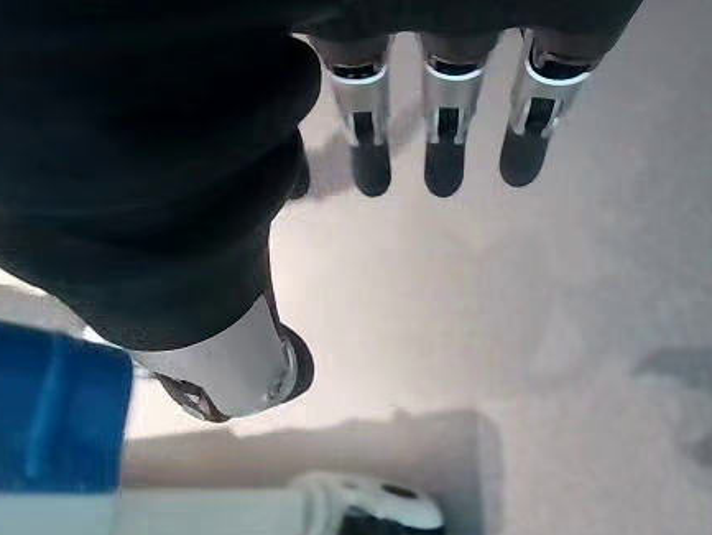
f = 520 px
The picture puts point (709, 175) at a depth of 44.6 centimetres.
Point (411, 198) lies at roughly 69.9 centimetres from the camera.
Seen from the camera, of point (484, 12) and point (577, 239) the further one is point (577, 239).
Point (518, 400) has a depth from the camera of 50.1 centimetres.
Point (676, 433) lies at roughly 40.4 centimetres from the camera.
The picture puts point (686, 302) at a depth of 42.8 centimetres.
